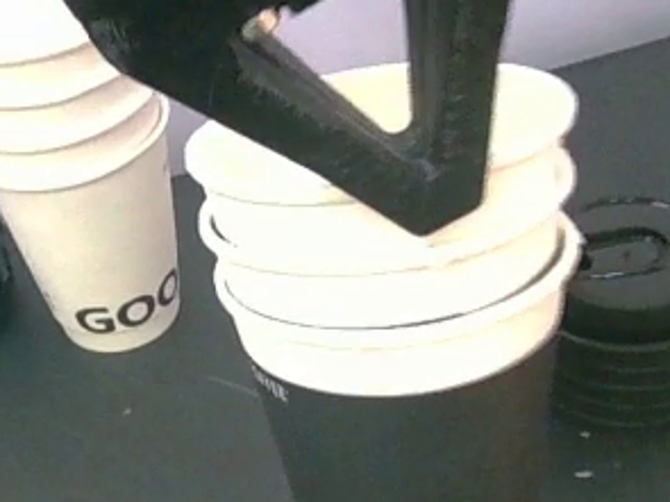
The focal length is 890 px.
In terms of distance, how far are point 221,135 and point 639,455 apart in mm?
243

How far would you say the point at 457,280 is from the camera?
0.186 meters

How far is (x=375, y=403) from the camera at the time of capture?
0.642 feet

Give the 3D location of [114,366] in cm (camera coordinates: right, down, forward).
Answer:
(-10.6, 5.6, 41.9)

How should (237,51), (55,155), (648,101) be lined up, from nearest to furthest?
1. (237,51)
2. (55,155)
3. (648,101)

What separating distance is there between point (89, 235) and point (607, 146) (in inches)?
12.38

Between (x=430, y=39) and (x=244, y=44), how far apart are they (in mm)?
35

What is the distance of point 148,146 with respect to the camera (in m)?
0.363

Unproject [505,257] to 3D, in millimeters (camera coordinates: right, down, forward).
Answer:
(35, 2, 189)

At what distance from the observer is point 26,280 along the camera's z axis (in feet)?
1.542

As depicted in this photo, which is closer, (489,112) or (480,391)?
(489,112)

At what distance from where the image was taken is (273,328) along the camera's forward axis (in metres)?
0.196

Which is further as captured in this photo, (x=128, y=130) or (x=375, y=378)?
(x=128, y=130)

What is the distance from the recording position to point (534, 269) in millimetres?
196

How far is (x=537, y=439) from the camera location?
223 millimetres

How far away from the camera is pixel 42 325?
44.3 cm

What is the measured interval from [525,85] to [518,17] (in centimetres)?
46.1

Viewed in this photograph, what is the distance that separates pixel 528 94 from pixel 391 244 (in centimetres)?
6.0

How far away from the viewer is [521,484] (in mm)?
226

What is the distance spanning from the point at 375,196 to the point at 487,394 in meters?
0.059

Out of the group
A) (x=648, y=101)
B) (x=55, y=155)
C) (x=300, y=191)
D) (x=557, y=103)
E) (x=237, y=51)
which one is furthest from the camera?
(x=648, y=101)

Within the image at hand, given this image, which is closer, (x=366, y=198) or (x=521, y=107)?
(x=366, y=198)

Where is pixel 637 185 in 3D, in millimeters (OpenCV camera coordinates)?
(163, -35, 508)
